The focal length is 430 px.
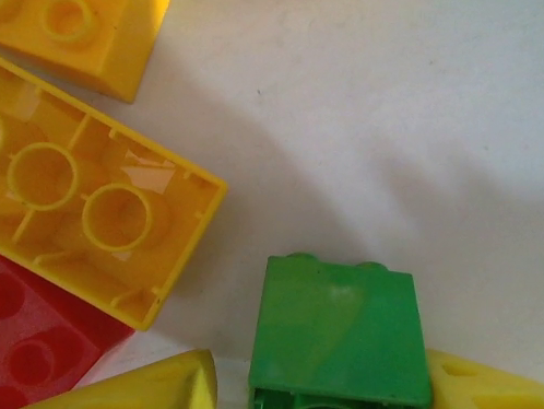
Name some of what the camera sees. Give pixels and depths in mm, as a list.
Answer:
- green lego [335,349]: 78 mm

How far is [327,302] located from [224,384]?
36 mm

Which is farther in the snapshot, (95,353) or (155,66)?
(155,66)

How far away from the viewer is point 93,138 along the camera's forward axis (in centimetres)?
8.7

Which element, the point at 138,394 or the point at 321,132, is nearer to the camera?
the point at 138,394

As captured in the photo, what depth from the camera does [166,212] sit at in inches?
3.37

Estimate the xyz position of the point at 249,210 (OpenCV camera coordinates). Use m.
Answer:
(-0.005, 0.001, 0.104)

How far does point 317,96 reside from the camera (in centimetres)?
10.5

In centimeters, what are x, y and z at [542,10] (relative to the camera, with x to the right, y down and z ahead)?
(6.9, -4.9, 10.4)

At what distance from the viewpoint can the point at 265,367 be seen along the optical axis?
0.077 metres

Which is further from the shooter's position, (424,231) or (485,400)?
(424,231)

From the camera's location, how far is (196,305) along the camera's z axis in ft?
0.337

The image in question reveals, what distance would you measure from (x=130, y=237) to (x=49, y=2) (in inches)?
1.87

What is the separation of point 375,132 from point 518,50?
0.043 metres

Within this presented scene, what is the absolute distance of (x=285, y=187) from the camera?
0.340 ft

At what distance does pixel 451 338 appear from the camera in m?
0.100

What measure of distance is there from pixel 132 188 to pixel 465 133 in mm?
78

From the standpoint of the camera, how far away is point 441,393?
69 millimetres
